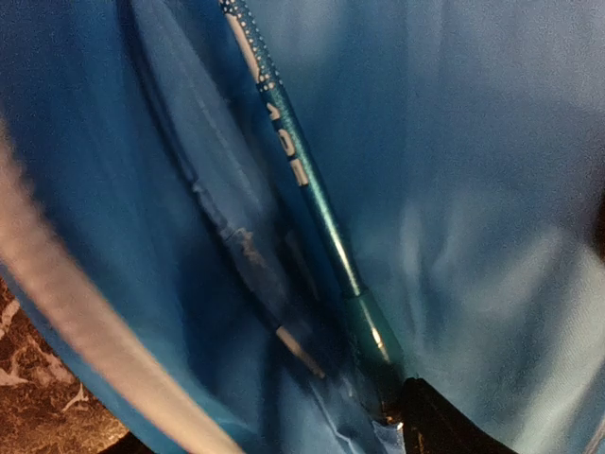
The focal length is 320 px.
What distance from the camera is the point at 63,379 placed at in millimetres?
106

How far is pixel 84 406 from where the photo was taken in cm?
10.8

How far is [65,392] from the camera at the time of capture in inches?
4.15

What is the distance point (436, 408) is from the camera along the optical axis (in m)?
0.07

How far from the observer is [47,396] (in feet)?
0.33

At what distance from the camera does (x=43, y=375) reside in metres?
0.10

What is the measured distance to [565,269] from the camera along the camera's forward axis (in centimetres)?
10.3

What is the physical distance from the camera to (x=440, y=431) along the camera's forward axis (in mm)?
62

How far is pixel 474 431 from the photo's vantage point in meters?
0.06
